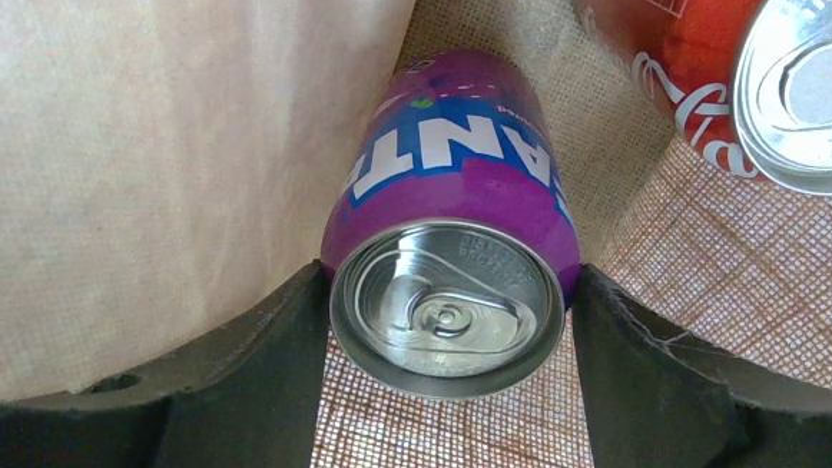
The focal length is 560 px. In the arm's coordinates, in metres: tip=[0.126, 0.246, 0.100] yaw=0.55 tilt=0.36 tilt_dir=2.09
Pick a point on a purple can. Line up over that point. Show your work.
Purple can: pixel (451, 245)
Spot straight below the gripper: (451, 281)
Gap right in the picture: about 0.000 m
Gap up in the picture: about 0.026 m
Picture right, in the arm's axes = (cos(yaw), sin(yaw)) = (cos(0.55), sin(0.55)) = (0.853, 0.523)
Picture up, in the arm's axes = (-sin(yaw), cos(yaw)) = (-0.523, 0.853)
Move = gap right * picture right + gap up * picture up = 0.000 * (0.853, 0.523) + 0.026 * (-0.523, 0.853) = (-0.014, 0.022) m
Goal = tip + move = (0.126, 0.246) + (-0.014, 0.022) = (0.112, 0.268) m
Distance to move = sqrt((-0.014)^2 + 0.022^2) = 0.026 m
Already lined up (within 0.02 m)? 0.026 >= 0.02, so no
